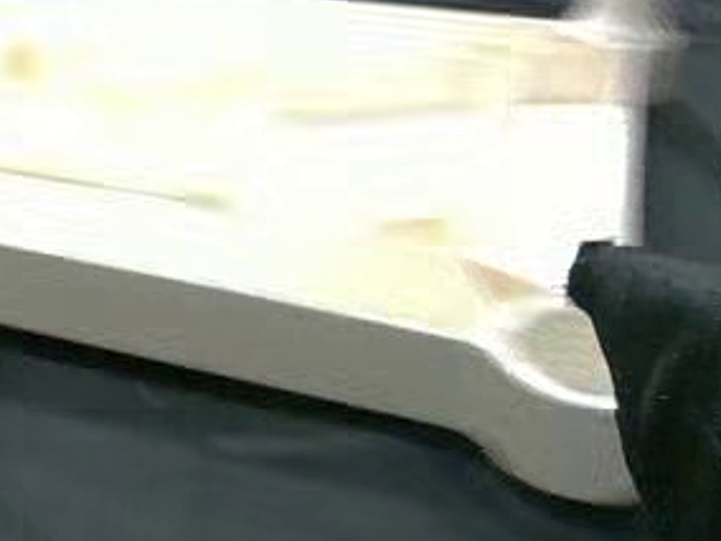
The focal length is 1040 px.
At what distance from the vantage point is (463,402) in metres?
0.298

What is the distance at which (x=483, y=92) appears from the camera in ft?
1.698

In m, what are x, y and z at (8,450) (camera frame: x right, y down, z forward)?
(-0.100, 0.051, 0.287)

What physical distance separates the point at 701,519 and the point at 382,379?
21.4cm

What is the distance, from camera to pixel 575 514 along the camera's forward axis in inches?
11.31

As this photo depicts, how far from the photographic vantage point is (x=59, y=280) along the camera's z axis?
321 mm

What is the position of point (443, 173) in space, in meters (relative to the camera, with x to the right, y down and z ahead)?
(0.033, -0.041, 0.447)

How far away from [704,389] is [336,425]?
226 millimetres

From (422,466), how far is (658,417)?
207mm

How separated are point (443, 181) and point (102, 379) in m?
0.180

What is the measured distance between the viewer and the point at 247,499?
0.281 metres

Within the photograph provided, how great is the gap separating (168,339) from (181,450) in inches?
1.46

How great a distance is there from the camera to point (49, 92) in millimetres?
490

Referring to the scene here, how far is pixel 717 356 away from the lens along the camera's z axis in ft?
0.286

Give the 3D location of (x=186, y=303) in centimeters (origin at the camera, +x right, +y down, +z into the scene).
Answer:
(-5.3, 1.0, 31.0)

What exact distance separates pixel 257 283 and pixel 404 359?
0.051 meters

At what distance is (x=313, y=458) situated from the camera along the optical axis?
0.972ft

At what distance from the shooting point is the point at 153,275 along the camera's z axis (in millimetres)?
311
